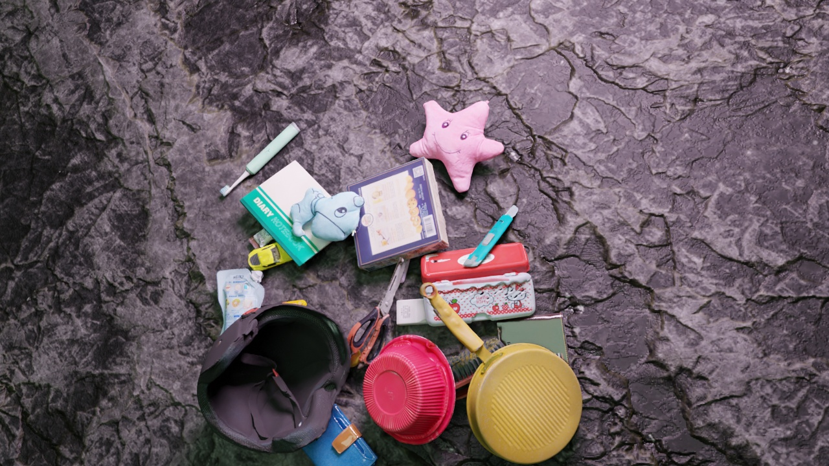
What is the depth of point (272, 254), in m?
1.206
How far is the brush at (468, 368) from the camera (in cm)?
105.9
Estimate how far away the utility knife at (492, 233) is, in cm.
111.5
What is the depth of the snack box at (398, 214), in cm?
117.2
